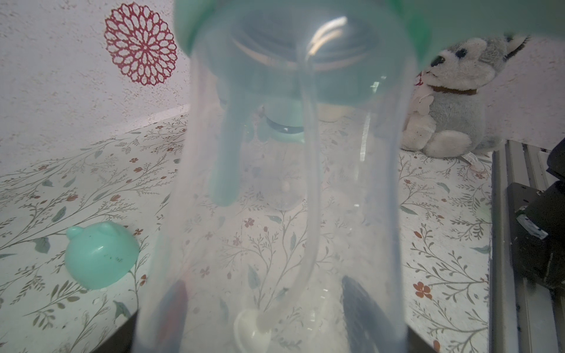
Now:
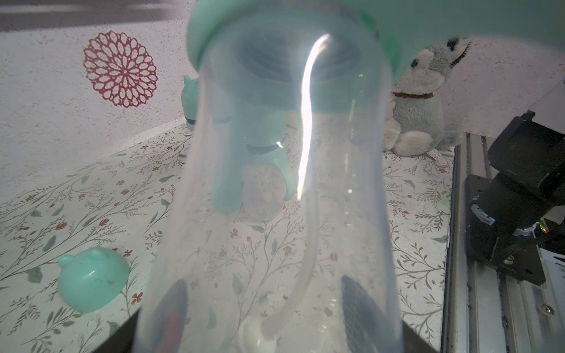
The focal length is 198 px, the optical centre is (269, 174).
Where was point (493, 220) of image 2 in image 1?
[545, 233]
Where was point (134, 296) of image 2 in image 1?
[143, 277]
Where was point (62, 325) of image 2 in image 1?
[66, 300]
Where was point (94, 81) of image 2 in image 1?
[113, 54]
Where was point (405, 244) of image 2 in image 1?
[441, 250]
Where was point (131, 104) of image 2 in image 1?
[148, 82]
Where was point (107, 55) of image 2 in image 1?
[128, 28]
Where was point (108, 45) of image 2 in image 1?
[130, 17]
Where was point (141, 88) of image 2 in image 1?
[159, 66]
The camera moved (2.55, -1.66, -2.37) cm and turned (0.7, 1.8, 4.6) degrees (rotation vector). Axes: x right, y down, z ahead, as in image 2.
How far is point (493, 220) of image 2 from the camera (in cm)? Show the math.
Match in image 1: (545, 233)
Lens distortion: small
Corrected for the turn = (545, 233) rotated by (-0.7, -1.8, -4.6) degrees = (532, 212)
Parallax in x = 532 - 493 = 39 px
Pixels from centre = 532 - 269 = 263 px
Depth = (focal length * move right - pixels from centre * move ahead) / parallax = (198 * 2.55 - 263 * (-2.37)) / 39 = (504.9 - (-623.31)) / 39 = 1128.21 / 39 = 28.9 cm
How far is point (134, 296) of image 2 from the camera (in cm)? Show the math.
Match in image 1: (143, 277)
Lens distortion: small, but non-square pixels can throw off triangulation
Estimated depth ≈ 26.1 cm
